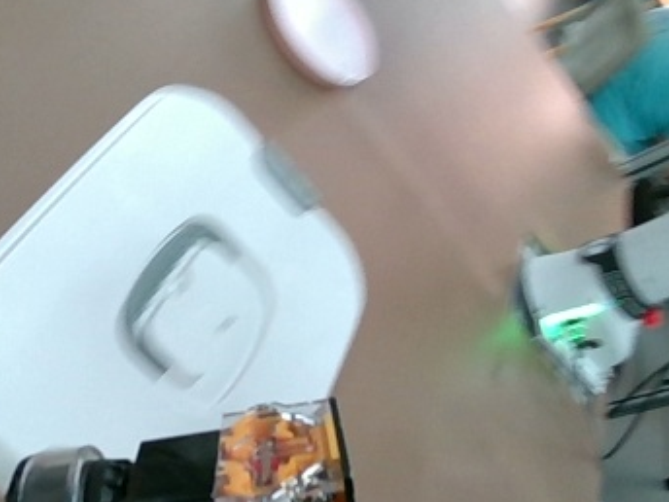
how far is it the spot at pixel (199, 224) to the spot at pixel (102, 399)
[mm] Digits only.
150
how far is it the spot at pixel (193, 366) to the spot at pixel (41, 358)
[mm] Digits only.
102
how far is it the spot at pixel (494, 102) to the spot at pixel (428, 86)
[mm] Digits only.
218
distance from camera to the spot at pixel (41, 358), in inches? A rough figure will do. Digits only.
15
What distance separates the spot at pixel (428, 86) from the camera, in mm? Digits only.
1202
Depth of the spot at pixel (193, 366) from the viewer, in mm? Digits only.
459
